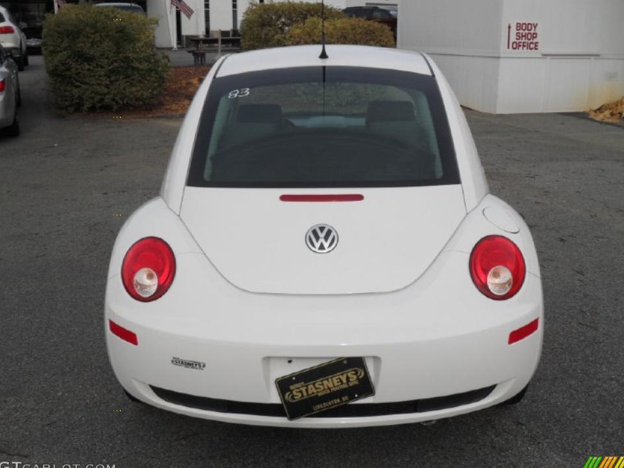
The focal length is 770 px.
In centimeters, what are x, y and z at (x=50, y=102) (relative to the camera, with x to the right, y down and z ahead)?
(-517, -260, 1528)

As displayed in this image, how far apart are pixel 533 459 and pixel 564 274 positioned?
2544 mm

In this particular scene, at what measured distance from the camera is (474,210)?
3133 millimetres

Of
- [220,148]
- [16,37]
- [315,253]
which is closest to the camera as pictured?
[315,253]

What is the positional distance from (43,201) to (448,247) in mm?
5983

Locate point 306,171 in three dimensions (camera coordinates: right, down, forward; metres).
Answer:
(-0.03, -0.27, 3.35)

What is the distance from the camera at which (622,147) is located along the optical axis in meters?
11.0

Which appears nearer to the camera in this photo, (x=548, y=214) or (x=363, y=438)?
(x=363, y=438)

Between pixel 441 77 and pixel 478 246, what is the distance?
1.20 metres

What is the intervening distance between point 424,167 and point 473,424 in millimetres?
1139

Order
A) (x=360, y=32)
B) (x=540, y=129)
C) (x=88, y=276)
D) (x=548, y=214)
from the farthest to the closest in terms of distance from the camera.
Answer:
(x=360, y=32)
(x=540, y=129)
(x=548, y=214)
(x=88, y=276)

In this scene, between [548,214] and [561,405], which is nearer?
[561,405]

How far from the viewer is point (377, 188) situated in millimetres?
3179

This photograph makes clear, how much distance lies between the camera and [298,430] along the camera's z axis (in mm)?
3337

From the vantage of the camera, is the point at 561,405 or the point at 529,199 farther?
the point at 529,199

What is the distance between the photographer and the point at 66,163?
32.9 ft

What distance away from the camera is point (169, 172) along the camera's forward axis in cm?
343

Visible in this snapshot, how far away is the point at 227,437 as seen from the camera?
3281 millimetres

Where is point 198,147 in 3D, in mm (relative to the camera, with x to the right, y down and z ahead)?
(-504, -384, 3428)

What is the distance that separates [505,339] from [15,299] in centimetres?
344

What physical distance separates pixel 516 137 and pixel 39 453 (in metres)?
9.97

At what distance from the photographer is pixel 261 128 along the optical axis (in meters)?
3.68

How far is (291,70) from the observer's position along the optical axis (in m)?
3.80
